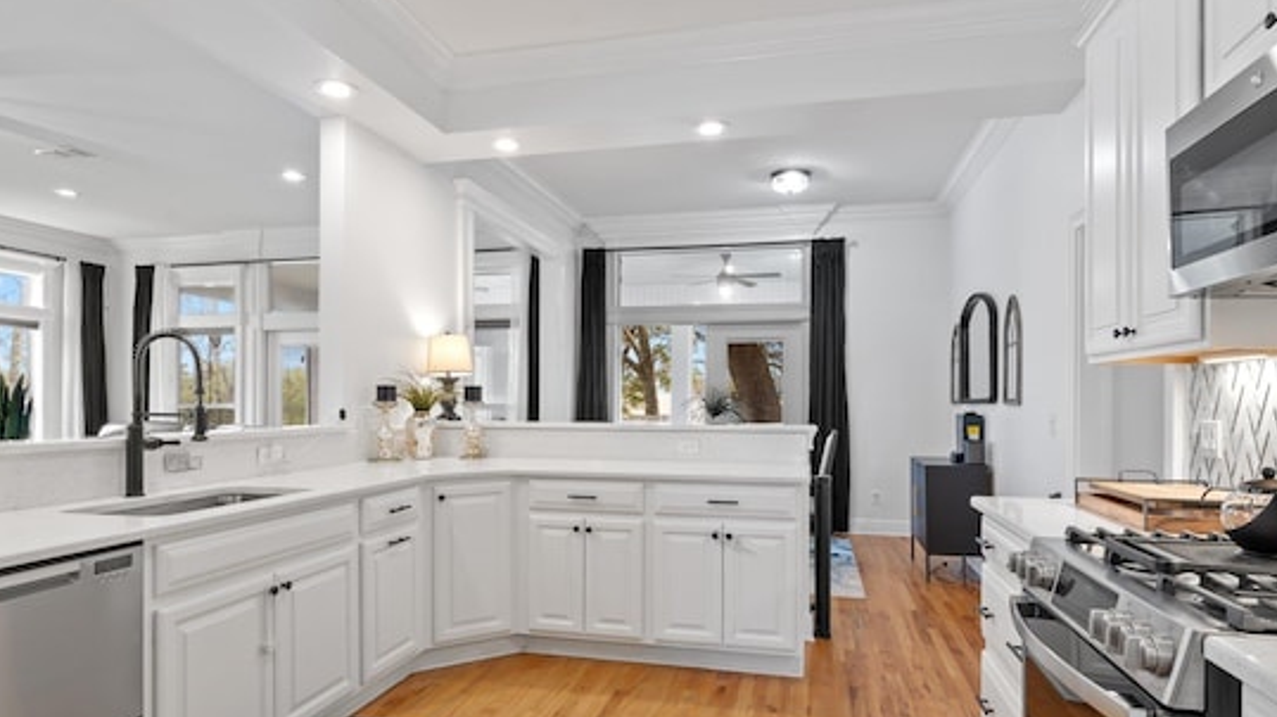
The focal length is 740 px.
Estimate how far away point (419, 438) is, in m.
3.965
